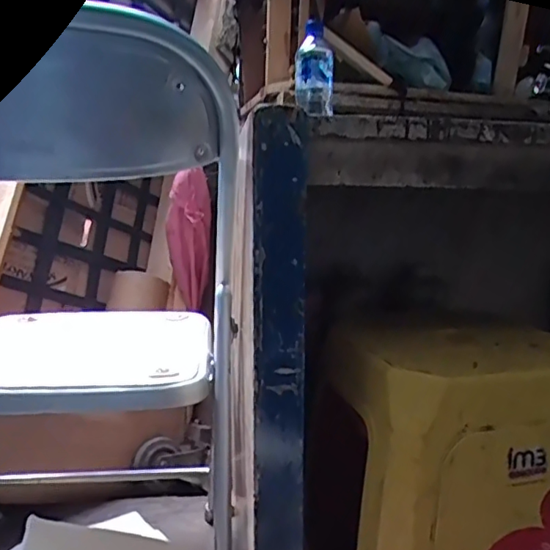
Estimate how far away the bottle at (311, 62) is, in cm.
92.4
